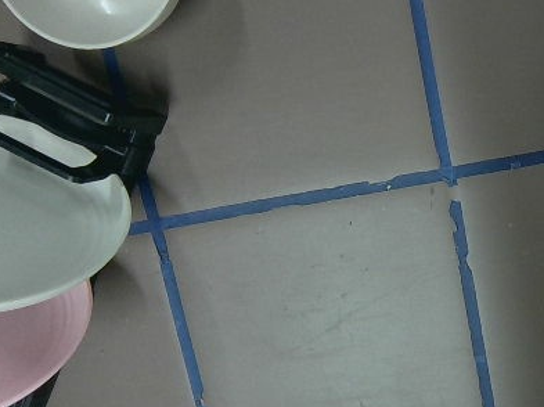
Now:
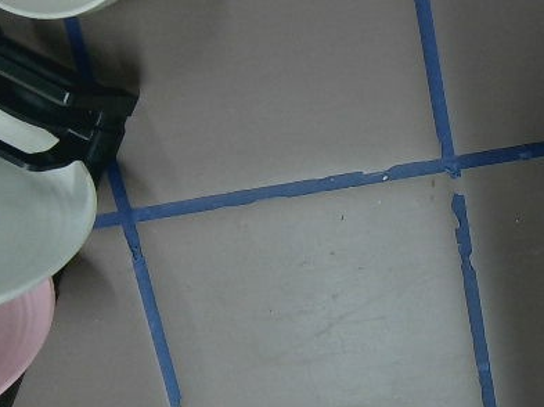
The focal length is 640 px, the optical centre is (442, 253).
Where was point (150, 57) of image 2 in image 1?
[178, 81]
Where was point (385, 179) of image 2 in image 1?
[389, 188]
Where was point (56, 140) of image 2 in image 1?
[94, 156]
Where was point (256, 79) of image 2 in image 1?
[273, 99]
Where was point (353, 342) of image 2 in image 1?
[361, 337]
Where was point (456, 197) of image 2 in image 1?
[453, 203]
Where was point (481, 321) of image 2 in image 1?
[477, 317]
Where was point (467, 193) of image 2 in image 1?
[463, 200]
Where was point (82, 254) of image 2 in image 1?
[116, 258]
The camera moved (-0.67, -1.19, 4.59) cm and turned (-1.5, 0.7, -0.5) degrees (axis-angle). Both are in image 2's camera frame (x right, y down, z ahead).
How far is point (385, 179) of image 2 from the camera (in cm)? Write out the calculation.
Same point in image 1: (389, 188)
Lens distortion: small
Without the rotation = (389, 188) rotated by (1.5, -0.7, 0.5) degrees = (382, 170)
Disparity in y = 170 - 179 = -9 px, too small to triangulate
Depth by eye ~ 45.4 cm
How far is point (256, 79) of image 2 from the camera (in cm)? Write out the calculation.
Same point in image 1: (273, 99)
Lens distortion: small
Without the rotation = (273, 99) rotated by (1.5, -0.7, 0.5) degrees = (265, 79)
Disparity in x = 265 - 256 = 9 px, too small to triangulate
Depth by eye ~ 44.0 cm
